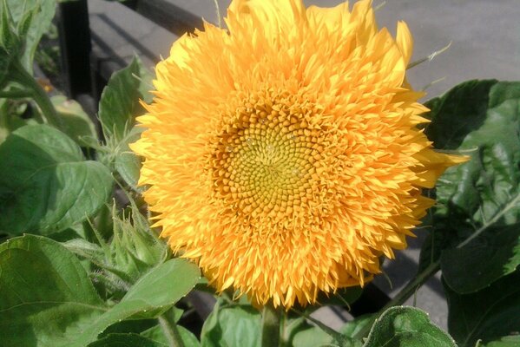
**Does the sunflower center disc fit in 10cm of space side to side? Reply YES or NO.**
YES.

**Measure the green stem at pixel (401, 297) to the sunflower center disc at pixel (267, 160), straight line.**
11.0cm or so.

